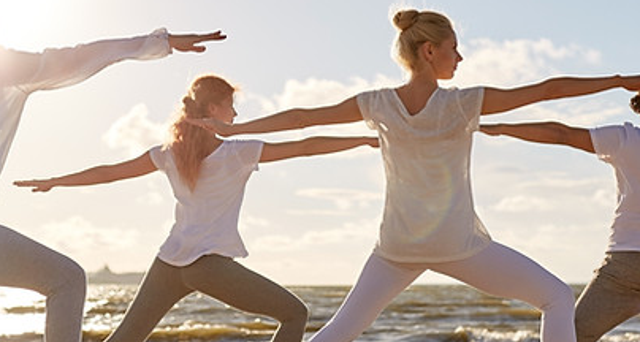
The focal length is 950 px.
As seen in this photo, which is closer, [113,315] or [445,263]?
[445,263]

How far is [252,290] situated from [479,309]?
21012mm

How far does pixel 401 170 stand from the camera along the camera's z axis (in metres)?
4.70

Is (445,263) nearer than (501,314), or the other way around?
(445,263)

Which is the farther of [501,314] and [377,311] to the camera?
[501,314]

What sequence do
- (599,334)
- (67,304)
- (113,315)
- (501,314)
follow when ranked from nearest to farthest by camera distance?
(67,304) → (599,334) → (501,314) → (113,315)

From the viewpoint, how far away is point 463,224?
4.64 metres

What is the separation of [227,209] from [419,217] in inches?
52.4

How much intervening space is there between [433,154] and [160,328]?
675 inches

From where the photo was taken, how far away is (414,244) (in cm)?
464

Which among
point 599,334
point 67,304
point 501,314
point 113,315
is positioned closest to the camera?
point 67,304

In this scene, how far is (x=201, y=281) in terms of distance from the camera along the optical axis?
212 inches

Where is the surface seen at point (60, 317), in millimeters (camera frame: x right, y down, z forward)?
(-1217, 689, 4392)

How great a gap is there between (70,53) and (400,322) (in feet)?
61.0

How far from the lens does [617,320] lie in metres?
5.36

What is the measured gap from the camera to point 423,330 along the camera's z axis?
20.1m

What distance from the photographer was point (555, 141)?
5.31 m

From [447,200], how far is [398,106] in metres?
0.51

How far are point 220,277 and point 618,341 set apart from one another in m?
13.8

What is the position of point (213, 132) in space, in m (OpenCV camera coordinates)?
(-0.59, -0.21, 5.25)

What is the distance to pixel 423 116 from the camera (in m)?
4.60

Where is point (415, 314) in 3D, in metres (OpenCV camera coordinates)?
(2.42, 3.65, 24.34)

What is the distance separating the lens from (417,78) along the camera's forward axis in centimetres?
475
